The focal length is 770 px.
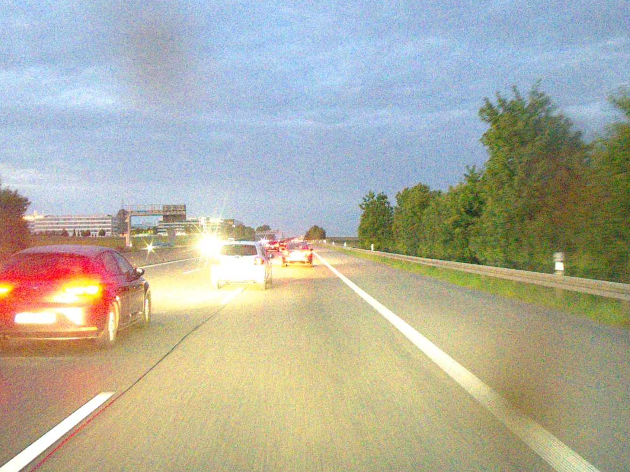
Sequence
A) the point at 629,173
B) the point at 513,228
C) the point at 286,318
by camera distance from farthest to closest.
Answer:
the point at 513,228
the point at 629,173
the point at 286,318

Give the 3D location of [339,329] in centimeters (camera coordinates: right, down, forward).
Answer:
(44, 160, 1374)

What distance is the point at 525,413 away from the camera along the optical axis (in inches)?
272

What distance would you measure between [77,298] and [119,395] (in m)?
2.01

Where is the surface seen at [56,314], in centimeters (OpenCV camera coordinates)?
(-298, 87, 887)

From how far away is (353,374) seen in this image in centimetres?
902

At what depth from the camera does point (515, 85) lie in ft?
105

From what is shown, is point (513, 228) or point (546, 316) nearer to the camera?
point (546, 316)

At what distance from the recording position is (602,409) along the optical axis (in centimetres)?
721

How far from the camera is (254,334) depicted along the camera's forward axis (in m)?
12.9

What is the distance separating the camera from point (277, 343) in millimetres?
11622

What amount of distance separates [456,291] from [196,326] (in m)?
12.9

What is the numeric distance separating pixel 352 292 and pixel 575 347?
13042mm

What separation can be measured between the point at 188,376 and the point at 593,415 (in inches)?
173

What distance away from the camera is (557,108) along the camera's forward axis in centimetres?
3214

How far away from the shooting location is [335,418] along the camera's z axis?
6719mm

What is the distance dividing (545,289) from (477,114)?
572 inches

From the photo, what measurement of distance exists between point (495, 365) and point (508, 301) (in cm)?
1099

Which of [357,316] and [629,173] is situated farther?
[629,173]

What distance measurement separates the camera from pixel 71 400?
7.34 metres

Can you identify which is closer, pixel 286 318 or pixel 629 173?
pixel 286 318

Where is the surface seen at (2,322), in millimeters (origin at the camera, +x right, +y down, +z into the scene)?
(-3502, 930, 8630)

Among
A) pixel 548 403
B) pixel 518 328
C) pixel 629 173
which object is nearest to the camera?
pixel 548 403
